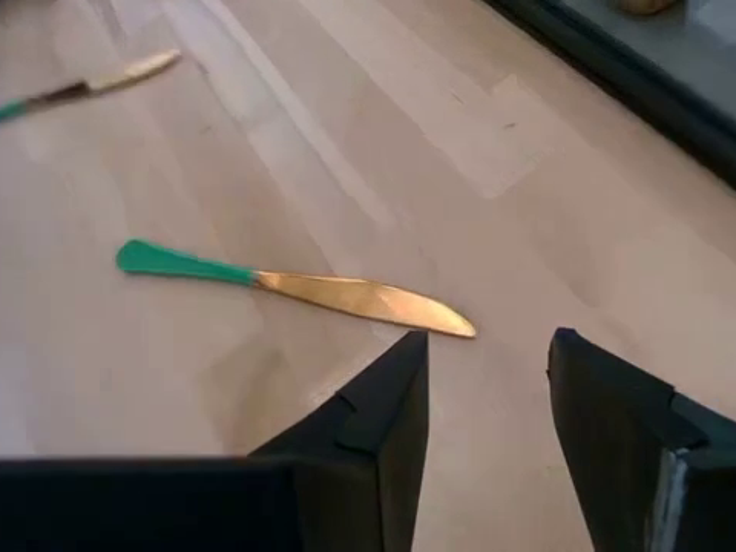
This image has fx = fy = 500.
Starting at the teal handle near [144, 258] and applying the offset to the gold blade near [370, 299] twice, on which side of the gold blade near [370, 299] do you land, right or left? Right.
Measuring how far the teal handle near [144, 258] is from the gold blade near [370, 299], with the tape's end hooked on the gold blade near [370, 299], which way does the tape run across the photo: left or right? Left.
